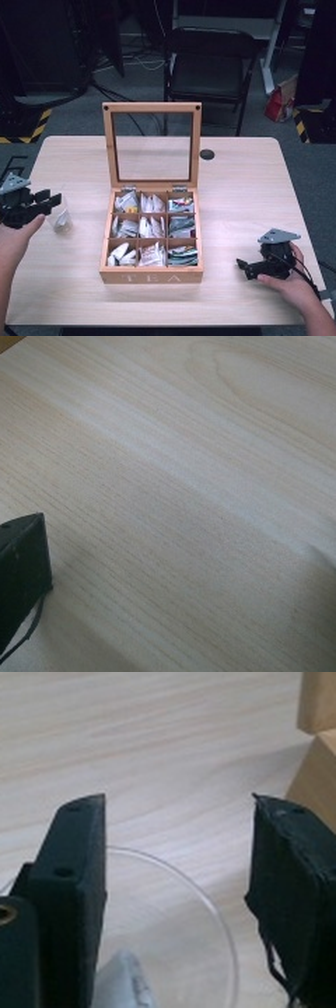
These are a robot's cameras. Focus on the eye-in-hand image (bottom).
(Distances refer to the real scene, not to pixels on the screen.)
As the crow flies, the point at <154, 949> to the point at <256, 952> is five centimetres.
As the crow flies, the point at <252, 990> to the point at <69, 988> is seventeen centimetres.
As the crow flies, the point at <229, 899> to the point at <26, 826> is twelve centimetres.
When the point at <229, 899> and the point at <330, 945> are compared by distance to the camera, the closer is the point at <330, 945>.
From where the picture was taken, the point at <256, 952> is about twenty-four centimetres away.
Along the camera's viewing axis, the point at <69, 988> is eight centimetres out.
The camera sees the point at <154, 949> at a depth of twenty-four centimetres.
